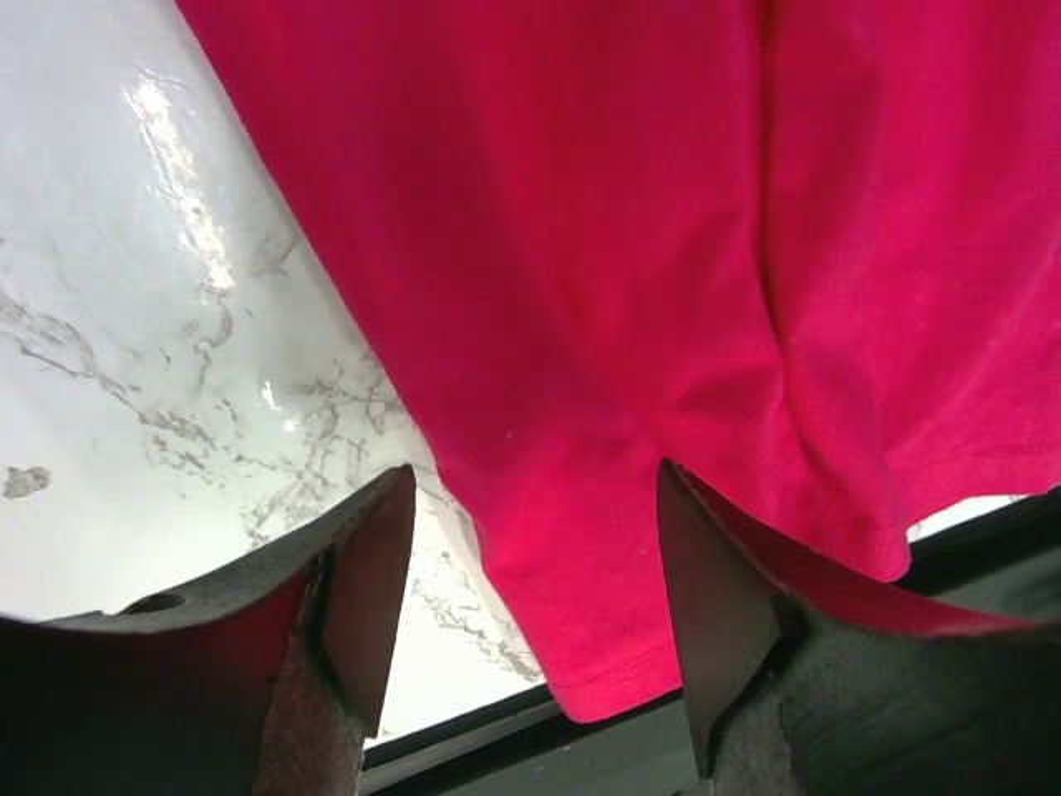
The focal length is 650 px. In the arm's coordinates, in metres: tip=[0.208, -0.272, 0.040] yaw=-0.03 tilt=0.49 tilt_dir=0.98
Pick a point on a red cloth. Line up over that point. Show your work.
Red cloth: pixel (738, 239)
Going straight down, the gripper lands at: (508, 432)
Error right in the image ≈ 0.059 m
Error up in the image ≈ 0.047 m
Image right, in the arm's axes = (cos(yaw), sin(yaw)) = (cos(-0.03), sin(-0.03)) = (1.000, -0.030)
Image up, in the arm's axes = (-sin(yaw), cos(yaw)) = (0.030, 1.000)
Move = error right * image right + error up * image up = 0.059 * (1.000, -0.030) + 0.047 * (0.030, 1.000) = (0.060, 0.045) m
Goal = tip + move = (0.208, -0.272) + (0.060, 0.045) = (0.268, -0.227) m
Length of the move = sqrt(0.060^2 + 0.045^2) = 0.075 m
Lined up before moving (within 0.02 m)? 0.075 >= 0.02, so no
